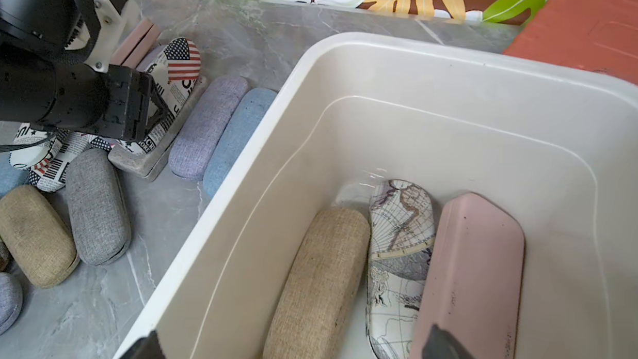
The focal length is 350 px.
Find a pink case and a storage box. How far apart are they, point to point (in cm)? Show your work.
Pink case: pixel (472, 291), depth ≈ 27.6 cm
Storage box: pixel (551, 138), depth ≈ 24.6 cm
Offset across the image ≈ 11.8 cm
Depth offset = 27.6 - 24.6 = 3.0 cm
Straight-line distance = √(offset across the image² + depth offset²) = √(11.8² + 3.0²) = 12.2 cm
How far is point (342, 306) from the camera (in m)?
0.288
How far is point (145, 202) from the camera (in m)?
0.447
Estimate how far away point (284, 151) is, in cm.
25.9
